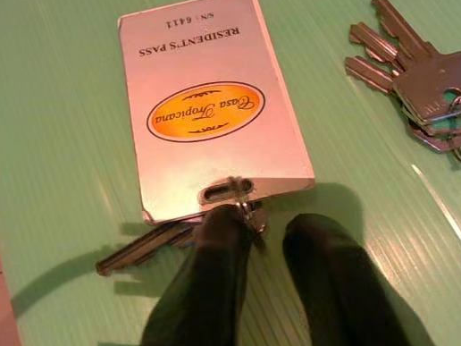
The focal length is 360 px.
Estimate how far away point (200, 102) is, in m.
0.119
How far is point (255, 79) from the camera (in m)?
0.121
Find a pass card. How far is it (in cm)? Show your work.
Location: (211, 106)
Edge pixels: (131, 123), (284, 85)
Span in the image = √((284 - 131)² + (123 - 85)²) = 158 px
Actual span ≈ 5.3 cm
Depth = focal length · actual span / span in the image = 360 · 5.3 / 158 = 12.1 cm
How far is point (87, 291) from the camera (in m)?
0.117
